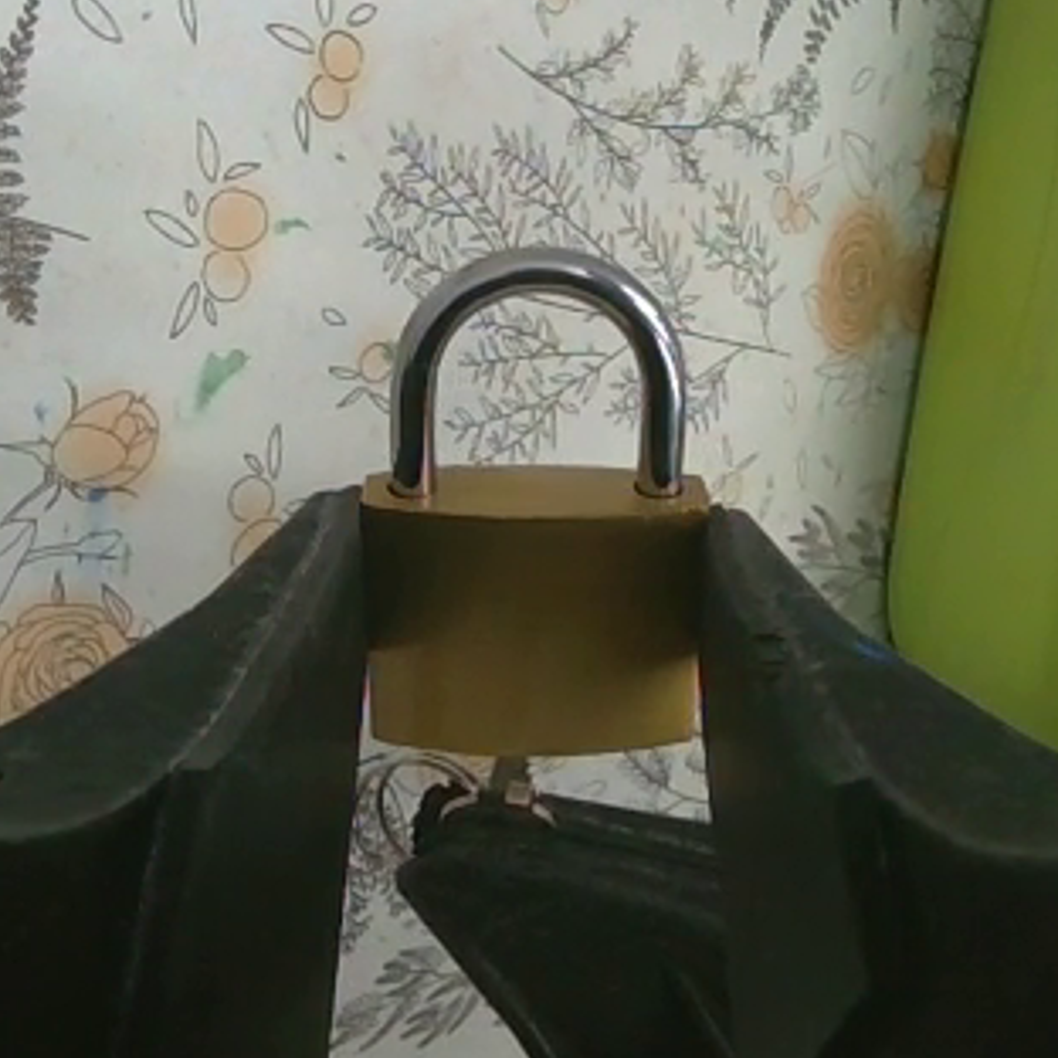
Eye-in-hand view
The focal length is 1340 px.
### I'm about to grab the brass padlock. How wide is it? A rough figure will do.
0.03 metres.

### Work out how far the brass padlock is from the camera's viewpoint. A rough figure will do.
0.13 metres.

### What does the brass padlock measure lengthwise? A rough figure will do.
0.05 metres.

